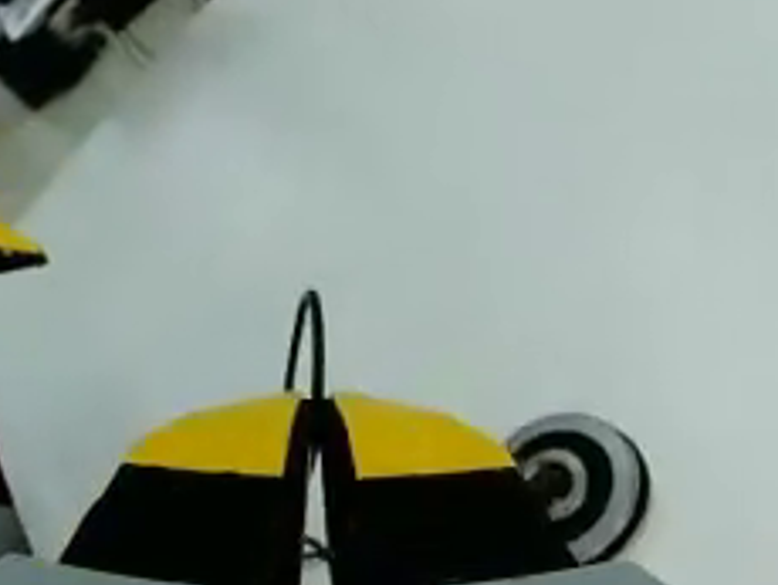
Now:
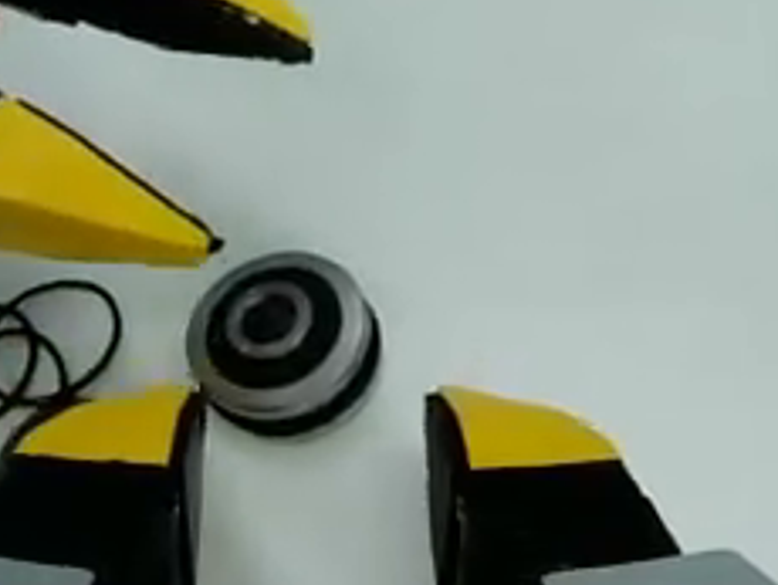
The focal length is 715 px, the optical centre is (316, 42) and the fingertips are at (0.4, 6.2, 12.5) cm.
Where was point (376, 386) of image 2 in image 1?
[645, 523]
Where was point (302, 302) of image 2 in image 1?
[575, 466]
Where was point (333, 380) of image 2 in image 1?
[614, 524]
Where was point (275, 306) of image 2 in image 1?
[552, 473]
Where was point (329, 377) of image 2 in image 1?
[611, 521]
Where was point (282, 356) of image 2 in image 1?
[571, 515]
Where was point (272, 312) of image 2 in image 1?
[552, 479]
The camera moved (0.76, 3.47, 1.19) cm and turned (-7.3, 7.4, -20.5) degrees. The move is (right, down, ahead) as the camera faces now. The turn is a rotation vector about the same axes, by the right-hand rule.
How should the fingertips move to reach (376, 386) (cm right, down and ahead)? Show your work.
In image 1: (645, 523)
Lens distortion: too large to triangulate
Depth by eye ~ 14.7 cm
Right of the camera ~ 1.3 cm
Down from the camera ~ 7.7 cm
Offset = (right, down, depth) - fingertips = (1.3, 7.7, 14.7) - (0.4, 6.2, 12.5) = (0.9, 1.5, 2.2) cm
Is that point where the fingertips would close? no
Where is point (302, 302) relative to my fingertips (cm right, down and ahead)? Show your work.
In image 1: (575, 466)
Lens distortion: too large to triangulate
Depth by eye ~ 14.7 cm
Right of the camera ~ -0.3 cm
Down from the camera ~ 5.6 cm
Offset = (right, down, depth) - fingertips = (-0.3, 5.6, 14.7) - (0.4, 6.2, 12.5) = (-0.7, -0.6, 2.2) cm
Is that point where the fingertips would close? no
